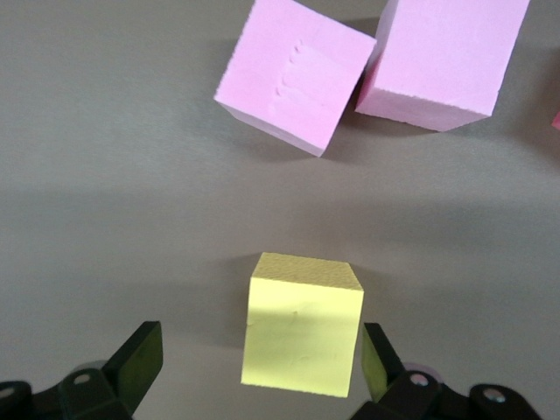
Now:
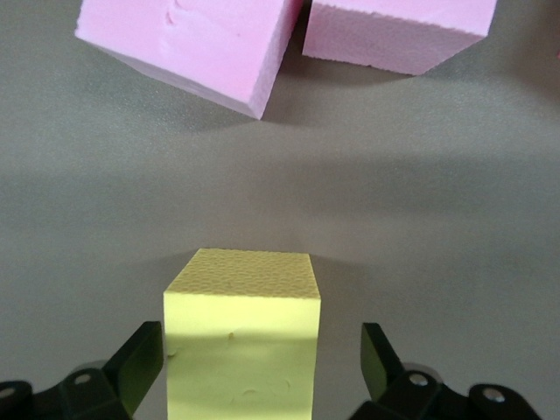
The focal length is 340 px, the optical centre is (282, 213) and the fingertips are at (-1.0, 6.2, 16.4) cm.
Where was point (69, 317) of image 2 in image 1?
[153, 298]
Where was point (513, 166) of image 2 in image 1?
[514, 205]
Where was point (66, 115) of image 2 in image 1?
[172, 144]
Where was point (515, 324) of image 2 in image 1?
[514, 334]
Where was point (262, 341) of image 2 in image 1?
[317, 319]
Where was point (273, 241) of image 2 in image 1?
[321, 251]
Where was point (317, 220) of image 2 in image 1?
[357, 237]
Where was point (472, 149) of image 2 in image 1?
[482, 190]
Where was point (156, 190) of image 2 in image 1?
[234, 204]
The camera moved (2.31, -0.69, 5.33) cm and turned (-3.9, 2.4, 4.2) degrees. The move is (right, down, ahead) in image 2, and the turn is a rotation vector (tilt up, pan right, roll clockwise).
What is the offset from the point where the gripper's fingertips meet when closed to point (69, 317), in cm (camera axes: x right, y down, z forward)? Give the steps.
Match in image 1: (153, 298)
Lens distortion: small
With the camera's turn undone = (153, 298) rotated by (3.9, -2.4, -4.2) degrees = (144, 285)
Disparity in x = 144 − 69 = 75 px
Pixels from centre = 144 − 282 = -138 px
Depth = (focal length × move right − pixels from centre × move ahead) / disparity = (340 × 2.31 − (-138) × 5.33) / 75 = (785.4 − (-735.54)) / 75 = 1520.94 / 75 = 20.3 cm
Right of the camera ≈ -12.9 cm
Down from the camera ≈ 6.2 cm
From the fingertips = (right, down, depth) − fingertips = (-12.9, 6.2, 20.3) − (-1.0, 6.2, 16.4) = (-11.9, 0.0, 3.9) cm
Would the fingertips close on that exact spot? no
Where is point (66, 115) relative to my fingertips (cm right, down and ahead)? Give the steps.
Match in image 1: (172, 144)
Lens distortion: small
With the camera's turn undone = (172, 144) rotated by (3.9, -2.4, -4.2) degrees = (148, 127)
Disparity in x = 148 − 66 = 82 px
Pixels from centre = 148 − 282 = -134 px
Depth = (focal length × move right − pixels from centre × move ahead) / disparity = (340 × 2.31 − (-134) × 5.33) / 82 = (785.4 − (-714.22)) / 82 = 1499.62 / 82 = 18.3 cm
Right of the camera ≈ -11.8 cm
Down from the camera ≈ -5.3 cm
From the fingertips = (right, down, depth) − fingertips = (-11.8, -5.3, 18.3) − (-1.0, 6.2, 16.4) = (-10.8, -11.5, 1.9) cm
Would the fingertips close on that exact spot? no
